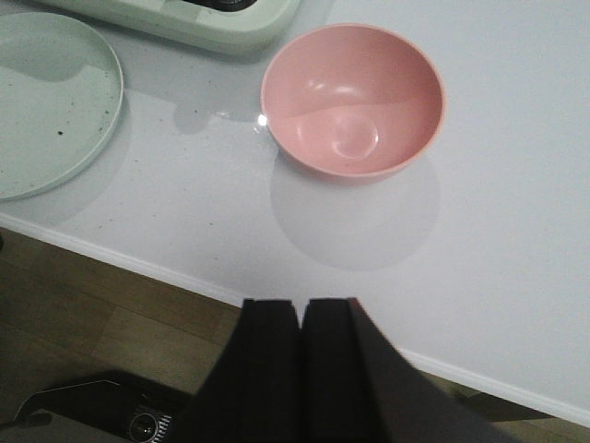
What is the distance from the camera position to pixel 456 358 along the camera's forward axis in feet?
1.054

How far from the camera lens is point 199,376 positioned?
1061 mm

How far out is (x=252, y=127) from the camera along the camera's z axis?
1.290 feet

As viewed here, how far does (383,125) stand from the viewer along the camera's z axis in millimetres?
381

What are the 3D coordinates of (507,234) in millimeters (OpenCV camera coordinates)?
(167, 19, 355)

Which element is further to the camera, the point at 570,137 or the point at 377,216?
the point at 570,137

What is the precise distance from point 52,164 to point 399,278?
290 millimetres

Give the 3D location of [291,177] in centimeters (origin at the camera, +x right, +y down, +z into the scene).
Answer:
(0.0, -2.7, 37.6)

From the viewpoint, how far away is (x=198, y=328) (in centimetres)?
110.0

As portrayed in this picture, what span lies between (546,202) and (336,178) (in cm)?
17.8

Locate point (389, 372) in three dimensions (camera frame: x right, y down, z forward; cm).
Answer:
(1.7, 2.8, 7.9)

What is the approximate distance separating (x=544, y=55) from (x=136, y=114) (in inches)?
14.63

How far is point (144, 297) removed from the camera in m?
1.127

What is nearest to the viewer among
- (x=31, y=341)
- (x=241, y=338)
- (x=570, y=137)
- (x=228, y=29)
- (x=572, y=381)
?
(x=241, y=338)

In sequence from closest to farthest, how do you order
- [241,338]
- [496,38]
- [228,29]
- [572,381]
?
[241,338]
[572,381]
[228,29]
[496,38]

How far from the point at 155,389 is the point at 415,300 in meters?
0.883

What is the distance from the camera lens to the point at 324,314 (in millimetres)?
104

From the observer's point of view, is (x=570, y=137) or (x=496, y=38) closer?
(x=570, y=137)

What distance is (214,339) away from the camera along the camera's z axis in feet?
3.579

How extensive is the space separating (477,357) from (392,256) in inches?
3.57

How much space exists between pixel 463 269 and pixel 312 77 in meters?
0.193

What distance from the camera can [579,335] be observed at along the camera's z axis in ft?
1.074

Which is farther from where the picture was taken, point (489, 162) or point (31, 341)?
point (31, 341)
